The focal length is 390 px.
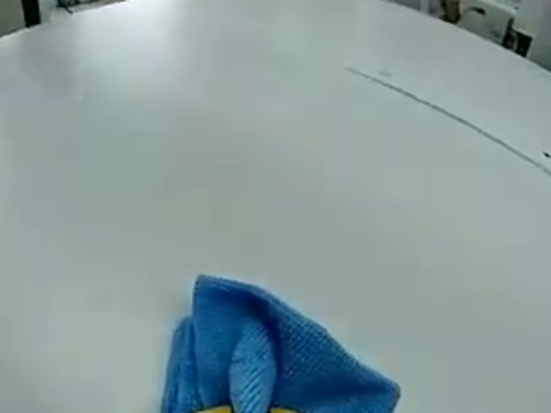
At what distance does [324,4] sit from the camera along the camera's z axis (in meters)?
0.708

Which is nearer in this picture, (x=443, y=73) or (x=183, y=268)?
(x=183, y=268)

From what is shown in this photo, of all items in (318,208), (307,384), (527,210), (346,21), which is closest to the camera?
(307,384)

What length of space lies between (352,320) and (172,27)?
1.517 feet

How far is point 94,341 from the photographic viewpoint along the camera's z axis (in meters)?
0.139

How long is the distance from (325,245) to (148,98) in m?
0.200

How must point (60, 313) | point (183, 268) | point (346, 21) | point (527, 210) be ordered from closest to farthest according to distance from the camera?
point (60, 313) < point (183, 268) < point (527, 210) < point (346, 21)

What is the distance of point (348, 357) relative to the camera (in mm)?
119

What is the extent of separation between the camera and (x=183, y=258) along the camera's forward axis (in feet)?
0.590

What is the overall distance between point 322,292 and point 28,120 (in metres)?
0.261

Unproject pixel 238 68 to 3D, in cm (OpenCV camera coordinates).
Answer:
(-3.4, -13.7, 37.0)

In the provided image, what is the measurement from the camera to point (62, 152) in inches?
9.26

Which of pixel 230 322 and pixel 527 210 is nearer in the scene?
pixel 230 322

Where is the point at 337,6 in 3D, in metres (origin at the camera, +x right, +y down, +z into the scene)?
(0.134, -0.405, 0.716)

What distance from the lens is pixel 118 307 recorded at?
0.504ft

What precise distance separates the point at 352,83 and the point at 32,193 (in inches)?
12.00

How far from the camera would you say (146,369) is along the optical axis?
0.134 meters

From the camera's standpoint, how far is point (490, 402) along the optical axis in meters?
0.138

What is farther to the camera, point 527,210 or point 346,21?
point 346,21

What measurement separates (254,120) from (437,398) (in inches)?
8.83

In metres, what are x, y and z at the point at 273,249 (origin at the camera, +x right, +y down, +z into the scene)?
(-0.001, 0.021, 0.191)

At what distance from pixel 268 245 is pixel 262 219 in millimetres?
19

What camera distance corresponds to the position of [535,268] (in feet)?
0.677
